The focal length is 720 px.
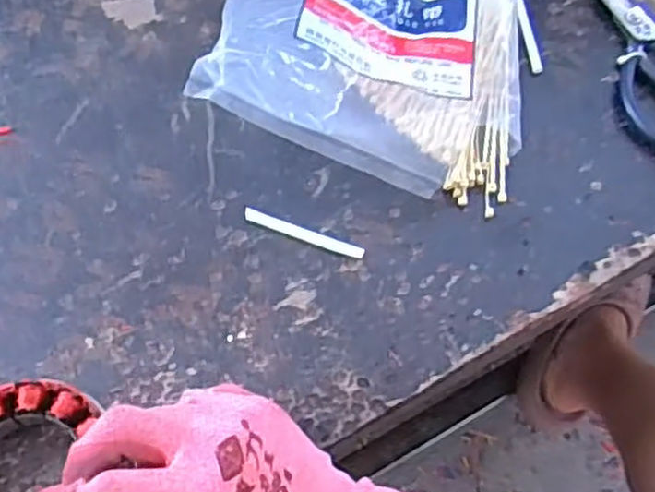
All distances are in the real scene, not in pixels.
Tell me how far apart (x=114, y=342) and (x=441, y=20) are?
0.968 ft

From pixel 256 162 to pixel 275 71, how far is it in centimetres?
6.6

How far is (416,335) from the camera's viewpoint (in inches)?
15.80

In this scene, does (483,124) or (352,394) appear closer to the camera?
(352,394)

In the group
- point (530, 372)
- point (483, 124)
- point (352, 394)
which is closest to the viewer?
point (352, 394)

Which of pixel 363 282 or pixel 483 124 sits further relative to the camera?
pixel 483 124

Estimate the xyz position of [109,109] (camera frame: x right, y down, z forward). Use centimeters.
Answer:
(-14.2, -8.9, 46.4)

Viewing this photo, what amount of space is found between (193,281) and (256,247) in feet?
0.14

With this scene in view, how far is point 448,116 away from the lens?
460mm

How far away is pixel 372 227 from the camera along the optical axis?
431 mm

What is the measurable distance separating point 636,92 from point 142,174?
1.074 feet

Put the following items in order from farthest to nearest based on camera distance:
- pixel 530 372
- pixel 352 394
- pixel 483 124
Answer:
pixel 530 372 > pixel 483 124 > pixel 352 394

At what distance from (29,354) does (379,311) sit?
191 mm

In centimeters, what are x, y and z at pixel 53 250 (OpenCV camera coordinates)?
(-15.8, 0.2, 41.1)

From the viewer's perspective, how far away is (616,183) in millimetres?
453

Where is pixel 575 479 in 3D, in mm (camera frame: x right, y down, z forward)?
(305, 288, 908)

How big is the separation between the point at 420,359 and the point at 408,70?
186 mm

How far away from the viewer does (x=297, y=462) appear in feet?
1.04

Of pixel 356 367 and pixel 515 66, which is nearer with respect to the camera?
pixel 356 367

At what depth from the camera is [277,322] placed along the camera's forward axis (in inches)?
15.74

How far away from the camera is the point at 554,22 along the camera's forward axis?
1.702 feet

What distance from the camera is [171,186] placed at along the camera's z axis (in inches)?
17.24

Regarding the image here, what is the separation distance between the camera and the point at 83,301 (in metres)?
0.40
